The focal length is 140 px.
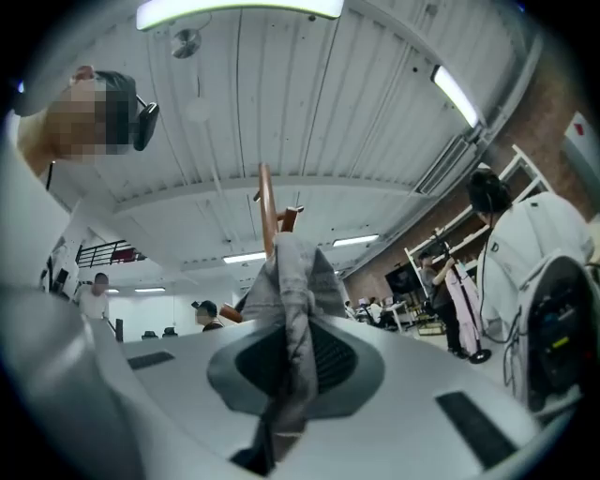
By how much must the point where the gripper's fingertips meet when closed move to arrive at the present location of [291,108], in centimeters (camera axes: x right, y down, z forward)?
(-8.4, -127.2, 92.4)

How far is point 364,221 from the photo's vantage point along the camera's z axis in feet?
10.124

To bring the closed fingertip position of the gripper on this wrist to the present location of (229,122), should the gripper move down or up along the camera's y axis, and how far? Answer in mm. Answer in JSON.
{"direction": "up", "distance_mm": 1133}

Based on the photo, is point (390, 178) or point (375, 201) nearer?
point (390, 178)

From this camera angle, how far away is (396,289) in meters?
3.458

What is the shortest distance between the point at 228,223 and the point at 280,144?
1489 mm

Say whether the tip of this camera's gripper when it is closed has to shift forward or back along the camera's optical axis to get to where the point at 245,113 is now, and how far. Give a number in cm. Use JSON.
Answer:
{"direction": "forward", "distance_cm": 86.7}

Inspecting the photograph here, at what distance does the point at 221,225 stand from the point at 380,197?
2.893 m

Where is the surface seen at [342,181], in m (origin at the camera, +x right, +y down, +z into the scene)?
(0.582, -0.816, 1.852)

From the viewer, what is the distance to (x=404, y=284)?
125.04 inches

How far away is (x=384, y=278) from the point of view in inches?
153.40

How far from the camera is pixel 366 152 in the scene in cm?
160.1

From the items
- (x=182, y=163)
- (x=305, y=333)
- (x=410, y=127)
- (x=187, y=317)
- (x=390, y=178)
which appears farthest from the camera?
(x=187, y=317)

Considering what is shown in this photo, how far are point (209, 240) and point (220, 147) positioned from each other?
5.935 ft

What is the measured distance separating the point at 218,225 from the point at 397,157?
9.869 feet

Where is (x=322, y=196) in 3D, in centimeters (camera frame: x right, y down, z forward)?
(34.4, -67.8, 214.4)

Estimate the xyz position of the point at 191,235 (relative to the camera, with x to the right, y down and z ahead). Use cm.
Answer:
(-194.7, -7.1, 216.0)

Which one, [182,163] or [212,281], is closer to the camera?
[182,163]

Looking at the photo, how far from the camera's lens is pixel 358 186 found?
1885 millimetres

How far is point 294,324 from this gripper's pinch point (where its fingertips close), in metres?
0.017

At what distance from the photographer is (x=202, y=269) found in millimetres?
2985

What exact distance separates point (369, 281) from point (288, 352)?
524.3 centimetres

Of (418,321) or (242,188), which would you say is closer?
(242,188)

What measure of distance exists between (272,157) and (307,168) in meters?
0.474

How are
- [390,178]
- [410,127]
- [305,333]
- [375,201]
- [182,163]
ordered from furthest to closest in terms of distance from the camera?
1. [375,201]
2. [390,178]
3. [410,127]
4. [182,163]
5. [305,333]

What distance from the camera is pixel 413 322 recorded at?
2.834 metres

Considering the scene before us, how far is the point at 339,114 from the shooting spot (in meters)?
1.153
